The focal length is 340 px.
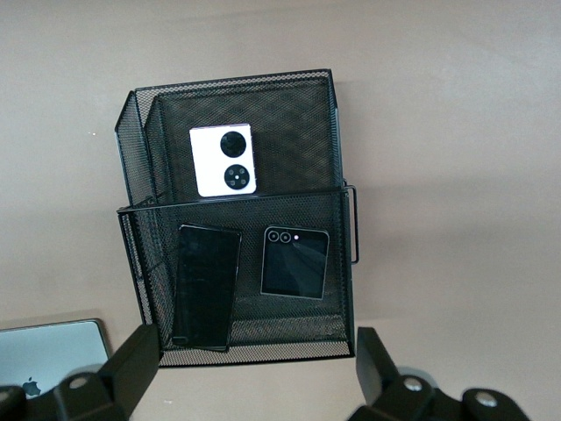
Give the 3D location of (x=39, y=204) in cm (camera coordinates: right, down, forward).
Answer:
(-38.0, -1.1, 52.5)

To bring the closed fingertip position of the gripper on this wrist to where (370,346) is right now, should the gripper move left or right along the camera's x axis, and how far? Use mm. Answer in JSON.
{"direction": "right", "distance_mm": 44}

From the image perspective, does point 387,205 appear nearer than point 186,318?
No

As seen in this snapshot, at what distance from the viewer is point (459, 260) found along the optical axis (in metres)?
0.524

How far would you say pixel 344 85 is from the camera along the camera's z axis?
1.546ft

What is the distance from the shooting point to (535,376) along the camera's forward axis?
0.568 meters

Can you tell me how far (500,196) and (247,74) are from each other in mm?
411

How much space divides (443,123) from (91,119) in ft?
1.666

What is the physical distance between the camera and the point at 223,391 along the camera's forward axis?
59.6cm

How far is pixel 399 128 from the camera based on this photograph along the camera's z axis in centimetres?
48.2

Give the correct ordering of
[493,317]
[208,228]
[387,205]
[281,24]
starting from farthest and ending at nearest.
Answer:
[493,317], [387,205], [281,24], [208,228]

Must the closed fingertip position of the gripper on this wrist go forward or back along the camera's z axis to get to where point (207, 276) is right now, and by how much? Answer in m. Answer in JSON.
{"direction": "forward", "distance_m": 0.234}

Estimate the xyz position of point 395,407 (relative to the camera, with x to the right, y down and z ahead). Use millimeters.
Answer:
(32, 55, 95)

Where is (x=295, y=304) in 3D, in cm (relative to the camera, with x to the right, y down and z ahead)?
(2.0, 14.2, 51.8)

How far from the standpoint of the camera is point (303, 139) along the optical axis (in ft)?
1.607

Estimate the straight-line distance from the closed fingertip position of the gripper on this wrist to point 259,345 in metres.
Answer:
0.277

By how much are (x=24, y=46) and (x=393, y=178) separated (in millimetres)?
557

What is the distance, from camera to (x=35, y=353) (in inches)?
23.02

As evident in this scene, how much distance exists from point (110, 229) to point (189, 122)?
21.2 cm

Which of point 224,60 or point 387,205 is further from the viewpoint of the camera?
point 387,205

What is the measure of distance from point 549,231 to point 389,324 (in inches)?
11.03

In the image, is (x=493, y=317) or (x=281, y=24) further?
(x=493, y=317)

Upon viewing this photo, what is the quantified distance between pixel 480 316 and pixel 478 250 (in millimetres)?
115

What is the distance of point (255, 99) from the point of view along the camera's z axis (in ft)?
1.570

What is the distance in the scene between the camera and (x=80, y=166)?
51.0 cm

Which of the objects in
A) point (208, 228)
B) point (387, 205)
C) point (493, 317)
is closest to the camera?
point (208, 228)

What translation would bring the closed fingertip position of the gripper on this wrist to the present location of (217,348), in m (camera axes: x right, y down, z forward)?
(-0.069, 0.108, 0.251)
